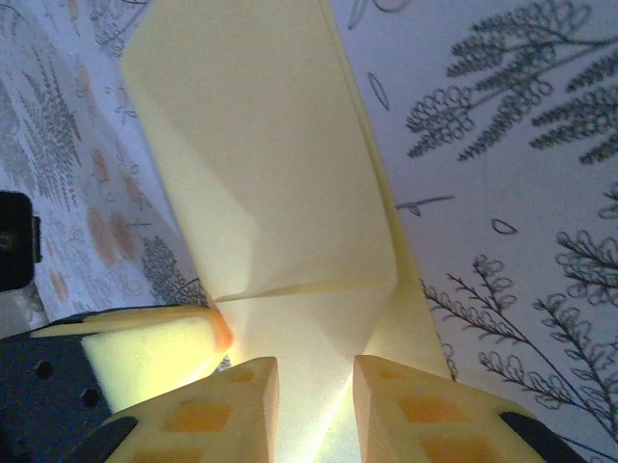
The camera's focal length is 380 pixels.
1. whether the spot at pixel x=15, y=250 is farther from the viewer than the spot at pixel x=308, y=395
Yep
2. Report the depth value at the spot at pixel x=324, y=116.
88 mm
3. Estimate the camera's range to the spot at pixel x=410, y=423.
60 mm
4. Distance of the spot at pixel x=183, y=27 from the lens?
116 mm
